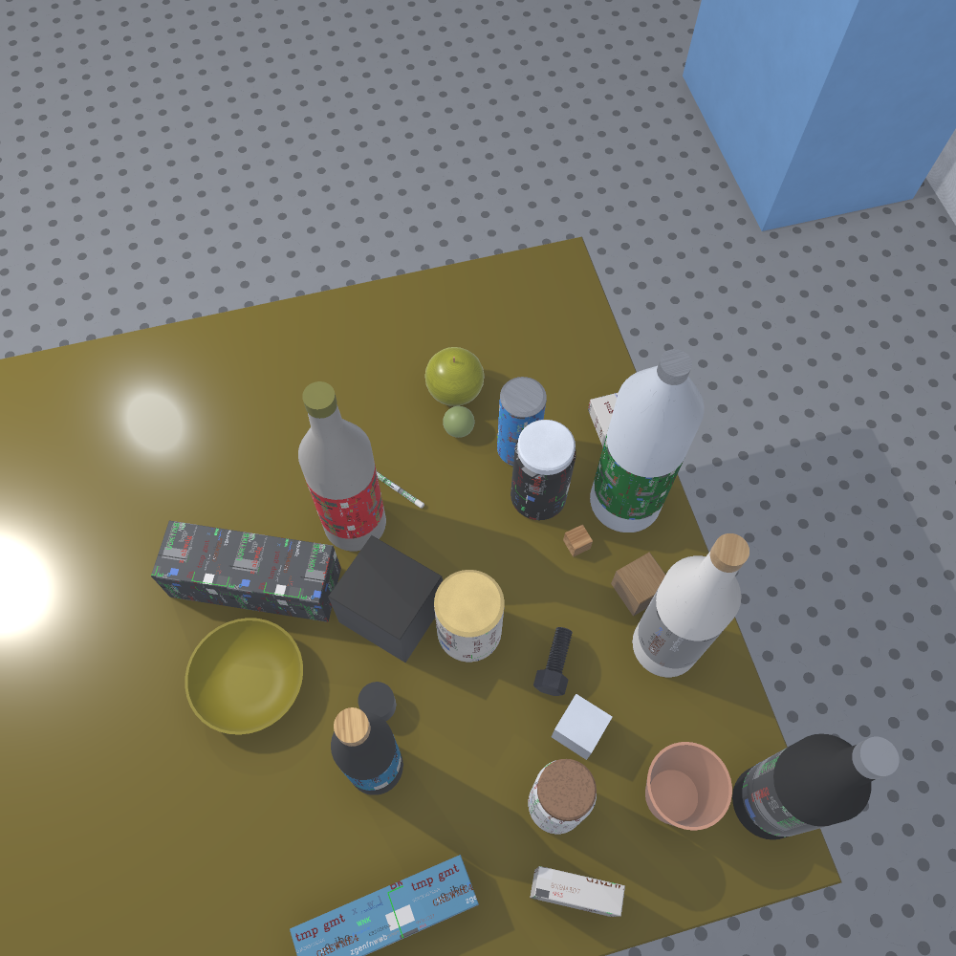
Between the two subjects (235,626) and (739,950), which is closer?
(235,626)

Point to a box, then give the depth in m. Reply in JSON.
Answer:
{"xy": [577, 892], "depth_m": 0.890}

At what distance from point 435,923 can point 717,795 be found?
311mm

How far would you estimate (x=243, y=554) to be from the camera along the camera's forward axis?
1.03 meters

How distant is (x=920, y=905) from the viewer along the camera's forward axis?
1520 mm

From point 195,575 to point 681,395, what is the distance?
0.56 metres

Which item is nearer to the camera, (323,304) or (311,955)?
(311,955)

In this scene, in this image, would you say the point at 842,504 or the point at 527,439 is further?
the point at 842,504

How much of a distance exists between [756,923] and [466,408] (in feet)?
3.26

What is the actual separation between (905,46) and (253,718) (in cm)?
163.8

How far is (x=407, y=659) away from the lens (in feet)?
3.47

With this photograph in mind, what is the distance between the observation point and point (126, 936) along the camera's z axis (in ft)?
3.07

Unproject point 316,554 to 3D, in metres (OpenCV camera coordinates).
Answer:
(-0.179, 0.086, 1.035)

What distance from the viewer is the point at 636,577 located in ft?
3.46

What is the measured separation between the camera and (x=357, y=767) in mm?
859

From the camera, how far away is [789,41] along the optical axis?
1828mm

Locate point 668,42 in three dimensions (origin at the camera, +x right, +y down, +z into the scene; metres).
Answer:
(0.490, -1.119, 2.389)

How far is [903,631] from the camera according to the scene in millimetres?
1720

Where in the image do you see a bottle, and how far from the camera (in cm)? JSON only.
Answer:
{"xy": [366, 751], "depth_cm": 84.4}
